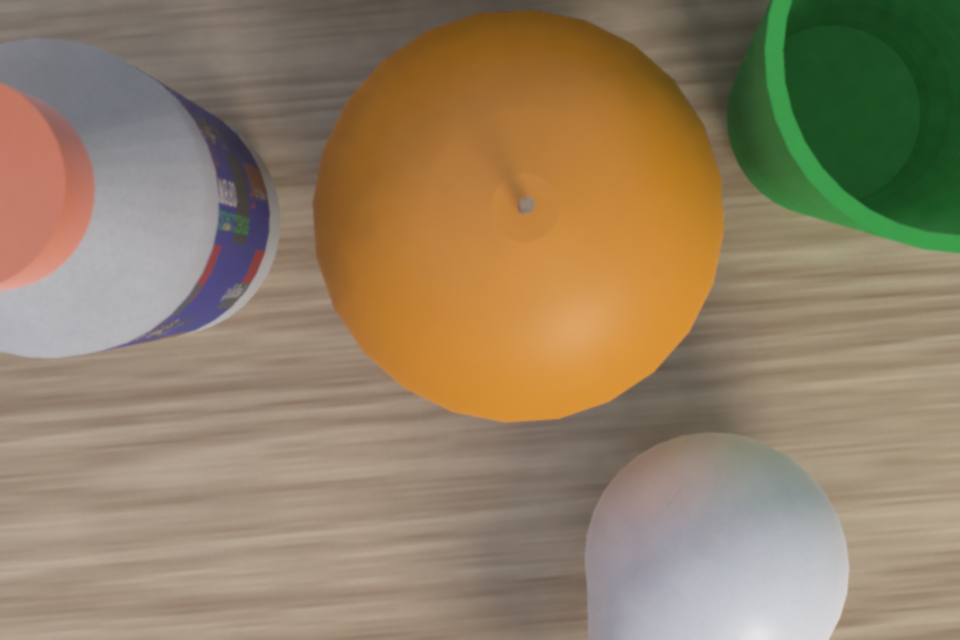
The depth at point (397, 252) is 214 millimetres.
Point (268, 222) lies at a distance from point (397, 252) of about 61 millimetres.
A string stretched from point (894, 351) to point (273, 19) would measure 162 millimetres.
The estimated depth of point (894, 351) from the camera is 284 millimetres.
From the lens, point (15, 314) is about 192 millimetres away.
Measured in 3D, the distance from point (15, 314) to point (638, 39) is 154 millimetres.
Measured from the camera, point (123, 93) is 197 millimetres away.
From the viewpoint of this photo, point (268, 222) is 266 millimetres away.
